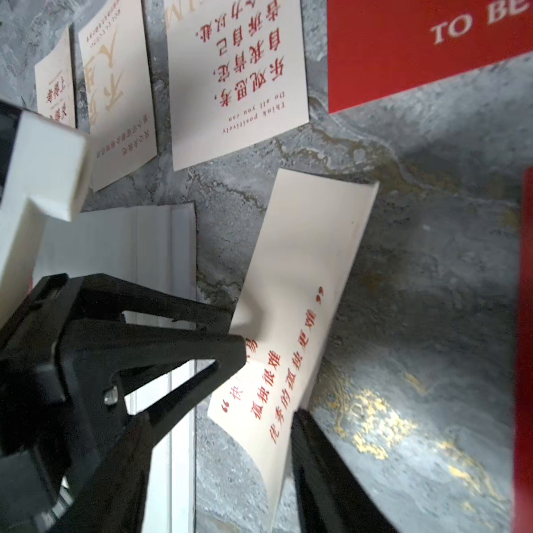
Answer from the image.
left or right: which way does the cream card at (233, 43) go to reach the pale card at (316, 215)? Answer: right
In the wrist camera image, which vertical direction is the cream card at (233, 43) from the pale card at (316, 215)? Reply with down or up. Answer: up
